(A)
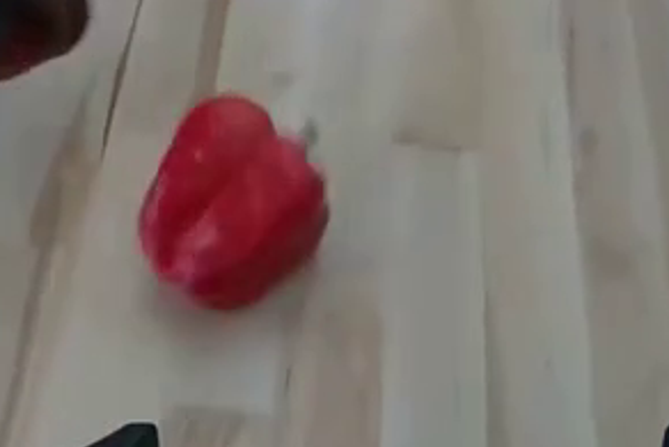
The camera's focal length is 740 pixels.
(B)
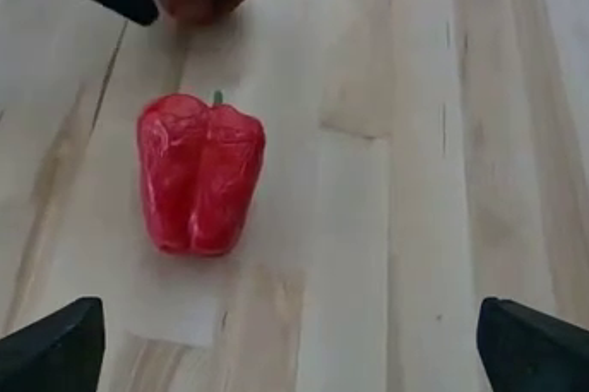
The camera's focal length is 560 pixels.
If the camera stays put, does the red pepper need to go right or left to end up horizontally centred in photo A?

right

